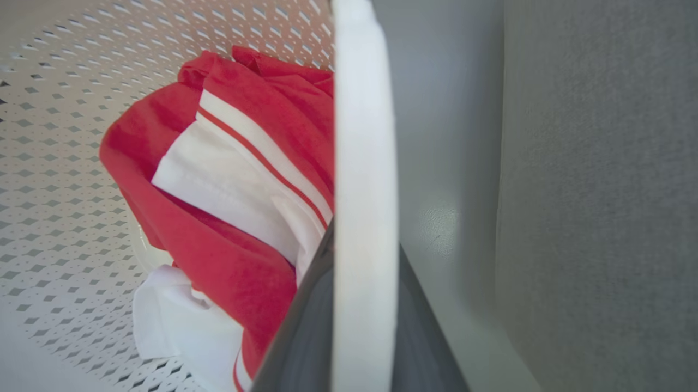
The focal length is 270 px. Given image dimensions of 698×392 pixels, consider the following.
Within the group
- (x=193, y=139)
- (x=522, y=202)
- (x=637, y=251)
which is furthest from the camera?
(x=522, y=202)

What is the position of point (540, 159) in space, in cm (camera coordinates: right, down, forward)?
(14.2, -2.7, 19.4)

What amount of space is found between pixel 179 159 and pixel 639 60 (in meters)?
0.24

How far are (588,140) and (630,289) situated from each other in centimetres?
8.2

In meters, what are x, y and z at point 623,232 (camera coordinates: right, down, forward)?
(0.130, 0.017, 0.121)

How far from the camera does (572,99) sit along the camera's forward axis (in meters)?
0.16

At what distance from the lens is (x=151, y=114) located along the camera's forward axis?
0.17m

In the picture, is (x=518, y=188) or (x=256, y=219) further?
(x=518, y=188)

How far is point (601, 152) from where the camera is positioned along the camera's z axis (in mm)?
137

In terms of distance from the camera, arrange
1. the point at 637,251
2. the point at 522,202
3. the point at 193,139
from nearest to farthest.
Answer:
the point at 637,251, the point at 193,139, the point at 522,202

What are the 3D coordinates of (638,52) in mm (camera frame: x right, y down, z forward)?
(138, -69, 118)

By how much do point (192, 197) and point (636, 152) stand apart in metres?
0.22

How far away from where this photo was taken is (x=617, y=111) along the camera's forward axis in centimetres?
12.8

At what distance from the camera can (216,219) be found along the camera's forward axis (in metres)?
0.15

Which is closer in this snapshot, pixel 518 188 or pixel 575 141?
pixel 575 141

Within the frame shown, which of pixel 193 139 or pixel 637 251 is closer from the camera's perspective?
pixel 637 251

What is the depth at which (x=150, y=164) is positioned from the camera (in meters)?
0.16

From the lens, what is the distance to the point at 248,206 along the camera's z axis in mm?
149

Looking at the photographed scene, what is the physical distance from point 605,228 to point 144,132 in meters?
0.27

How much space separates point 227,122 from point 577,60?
216 mm

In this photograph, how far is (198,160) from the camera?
0.485ft

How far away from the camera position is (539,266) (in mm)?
184

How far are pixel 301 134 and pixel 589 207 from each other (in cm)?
16.6
